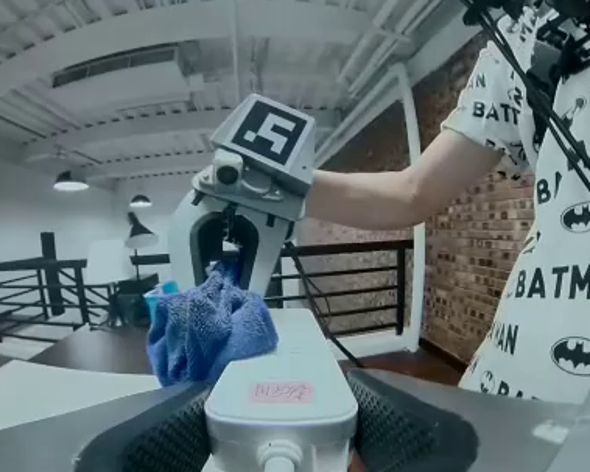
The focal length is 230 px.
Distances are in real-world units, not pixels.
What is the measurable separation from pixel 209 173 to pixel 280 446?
0.189m

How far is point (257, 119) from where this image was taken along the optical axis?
185 mm

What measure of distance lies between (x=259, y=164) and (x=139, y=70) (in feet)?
8.173

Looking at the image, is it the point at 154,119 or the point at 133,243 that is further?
the point at 154,119

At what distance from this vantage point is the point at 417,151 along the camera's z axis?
1.851 m

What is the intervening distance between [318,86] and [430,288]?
8.907ft

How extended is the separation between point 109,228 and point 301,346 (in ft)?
16.849

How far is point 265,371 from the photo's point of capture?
106 mm

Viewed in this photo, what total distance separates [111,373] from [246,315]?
64.5 cm

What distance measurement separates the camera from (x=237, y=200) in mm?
189

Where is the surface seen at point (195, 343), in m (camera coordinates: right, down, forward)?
(-0.052, 0.057, 0.109)

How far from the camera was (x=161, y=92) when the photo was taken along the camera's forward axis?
2.024 meters

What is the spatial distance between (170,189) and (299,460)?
16.372 feet

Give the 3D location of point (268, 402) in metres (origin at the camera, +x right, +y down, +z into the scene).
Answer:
(-0.010, 0.069, 0.083)

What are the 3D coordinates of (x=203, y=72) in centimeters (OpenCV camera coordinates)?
(-92.3, -174.1, 208.6)

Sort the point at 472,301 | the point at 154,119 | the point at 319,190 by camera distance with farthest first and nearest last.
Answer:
the point at 154,119, the point at 472,301, the point at 319,190

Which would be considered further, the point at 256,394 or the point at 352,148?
the point at 352,148

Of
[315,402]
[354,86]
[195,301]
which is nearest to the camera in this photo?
[315,402]

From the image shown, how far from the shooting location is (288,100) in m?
3.148

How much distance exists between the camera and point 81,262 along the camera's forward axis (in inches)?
56.75

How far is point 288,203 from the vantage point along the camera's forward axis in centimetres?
20.2

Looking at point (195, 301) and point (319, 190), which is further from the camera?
point (319, 190)

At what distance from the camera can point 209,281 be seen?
5.76 inches
